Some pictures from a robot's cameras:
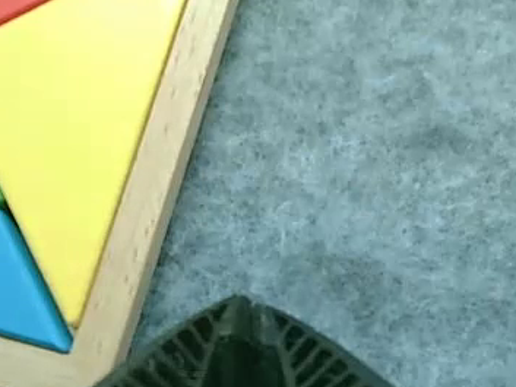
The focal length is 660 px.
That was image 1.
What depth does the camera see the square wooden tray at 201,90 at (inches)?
5.6
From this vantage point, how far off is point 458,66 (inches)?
5.8
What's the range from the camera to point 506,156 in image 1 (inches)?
5.6
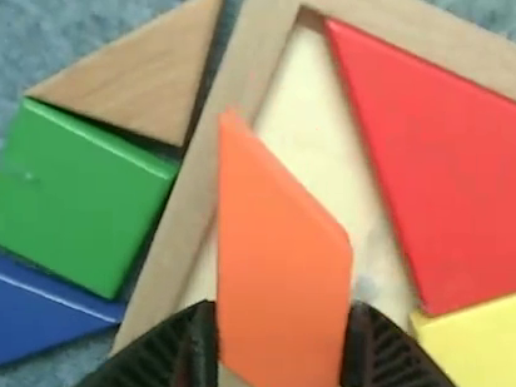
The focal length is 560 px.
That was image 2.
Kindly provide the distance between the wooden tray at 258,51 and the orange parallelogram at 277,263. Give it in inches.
1.6
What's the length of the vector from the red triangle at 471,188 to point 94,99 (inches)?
3.0
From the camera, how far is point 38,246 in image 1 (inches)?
5.4
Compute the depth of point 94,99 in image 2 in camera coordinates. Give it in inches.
4.4
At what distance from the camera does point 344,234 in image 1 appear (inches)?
5.5
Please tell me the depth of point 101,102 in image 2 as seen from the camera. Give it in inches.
4.4
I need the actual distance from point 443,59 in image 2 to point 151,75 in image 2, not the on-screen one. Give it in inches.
2.2
